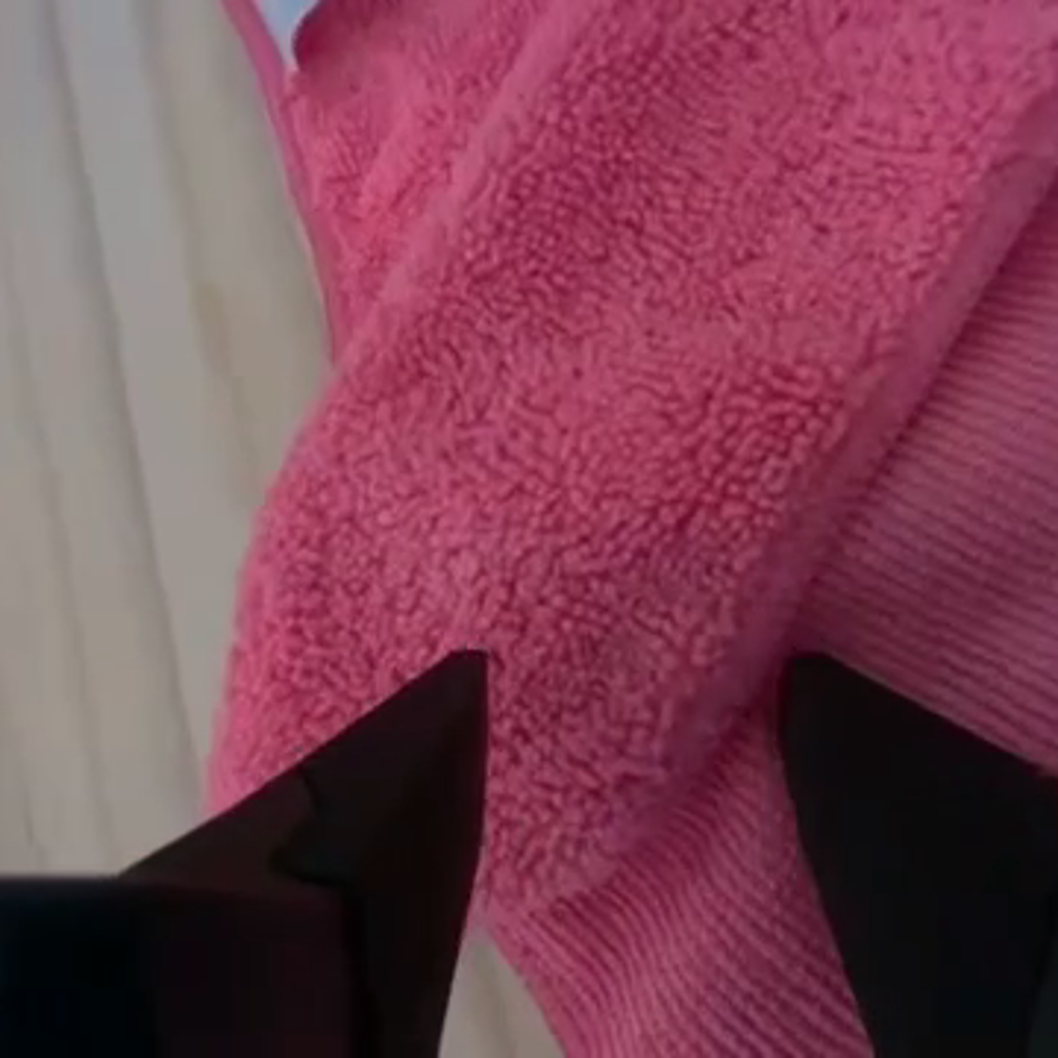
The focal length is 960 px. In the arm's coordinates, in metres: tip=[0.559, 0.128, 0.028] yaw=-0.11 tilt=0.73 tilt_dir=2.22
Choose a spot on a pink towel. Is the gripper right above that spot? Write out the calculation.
Pink towel: at (792, 268)
Going straight down, the gripper lands at: (656, 703)
Gap right in the image: about 0.016 m
Gap up in the image: about 0.051 m
Image right, in the arm's axes = (cos(yaw), sin(yaw)) = (cos(-0.11), sin(-0.11)) = (0.994, -0.110)
Image up, in the arm's axes = (-sin(yaw), cos(yaw)) = (0.110, 0.994)
Move = gap right * image right + gap up * image up = 0.016 * (0.994, -0.110) + 0.051 * (0.110, 0.994) = (0.022, 0.049) m
Goal = tip + move = (0.559, 0.128) + (0.022, 0.049) = (0.581, 0.177) m
Length of the move = sqrt(0.022^2 + 0.049^2) = 0.054 m
Lined up (within 0.02 m)? 0.054 >= 0.02, so no
